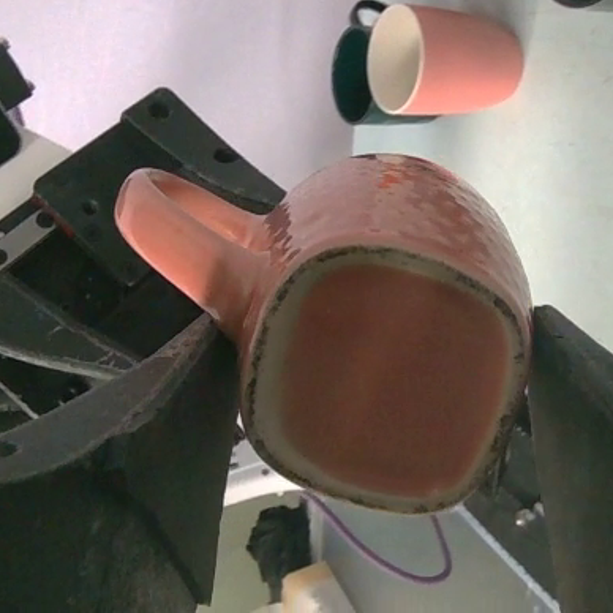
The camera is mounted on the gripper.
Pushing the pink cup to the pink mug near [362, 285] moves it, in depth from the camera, closer
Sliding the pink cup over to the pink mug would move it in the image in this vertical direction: down.
